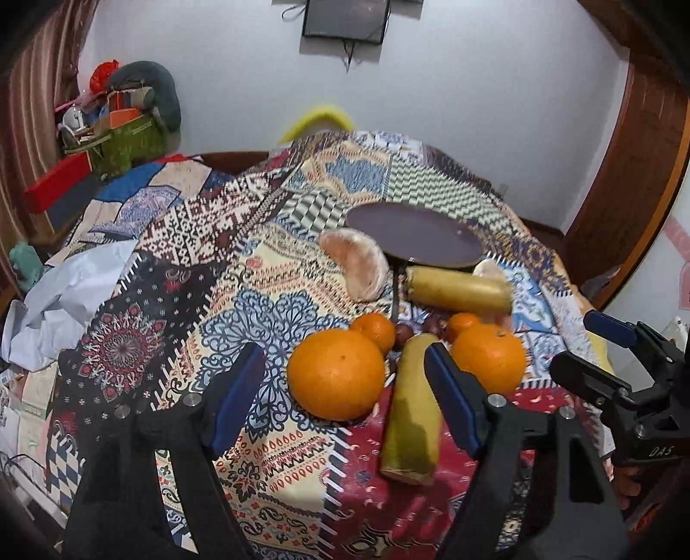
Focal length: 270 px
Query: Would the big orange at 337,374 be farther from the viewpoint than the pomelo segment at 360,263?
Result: no
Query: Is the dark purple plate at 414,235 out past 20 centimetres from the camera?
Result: yes
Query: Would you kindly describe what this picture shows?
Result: Black gripper jaws reach over a patchwork-patterned cloth where oranges, other fruit-like items and a dark plate are laid out in a room.
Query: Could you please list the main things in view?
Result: Oranges, small round fruits, yellowish cylindrical pieces, a pale curved segment, a dark plate, patterned cloth, grippers
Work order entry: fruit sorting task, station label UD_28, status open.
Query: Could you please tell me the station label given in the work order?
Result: UD_28
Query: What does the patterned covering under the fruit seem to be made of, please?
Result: Fabric
